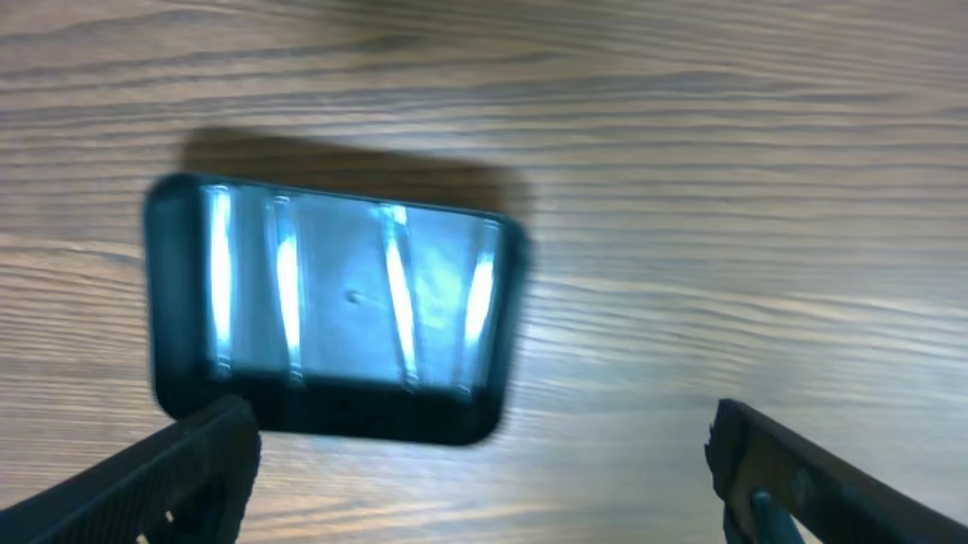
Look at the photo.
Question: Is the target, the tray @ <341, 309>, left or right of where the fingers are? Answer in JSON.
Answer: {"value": "left"}

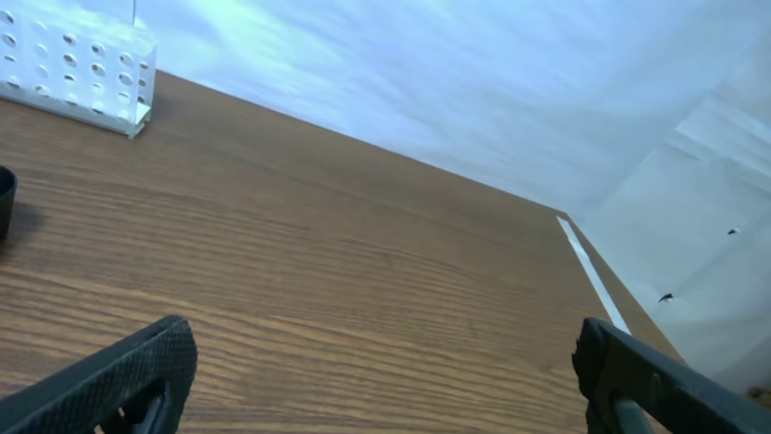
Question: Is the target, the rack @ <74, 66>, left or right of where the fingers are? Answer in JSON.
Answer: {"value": "left"}

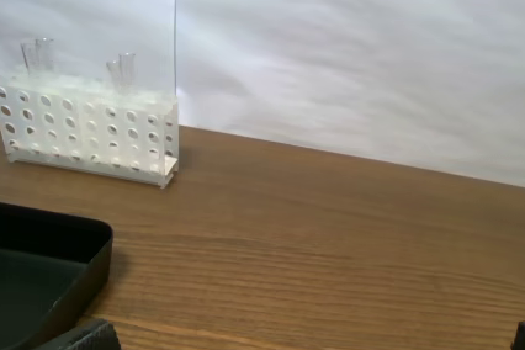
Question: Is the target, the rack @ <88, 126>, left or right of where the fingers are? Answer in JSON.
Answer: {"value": "left"}

